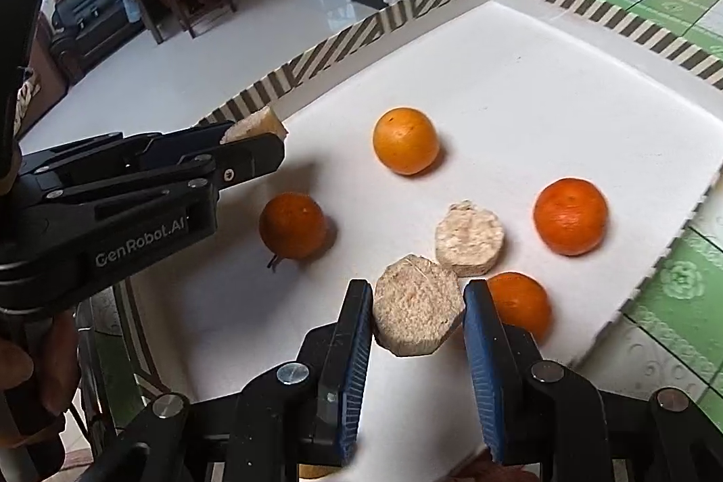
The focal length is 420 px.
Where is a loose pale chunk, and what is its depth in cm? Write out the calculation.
Location: (470, 238)
Edges: (441, 219), (497, 261)
Apparent size = sqrt((497 - 441)^2 + (261 - 219)^2) = 70 px
Actual size ≈ 2.9 cm
Depth = focal length * actual size / apparent size = 420 * 2.9 / 70 = 17.4 cm
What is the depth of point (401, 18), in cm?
27.1
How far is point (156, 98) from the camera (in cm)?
213.1
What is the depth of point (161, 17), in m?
2.929
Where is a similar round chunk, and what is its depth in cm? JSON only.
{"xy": [418, 305], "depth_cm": 11.1}
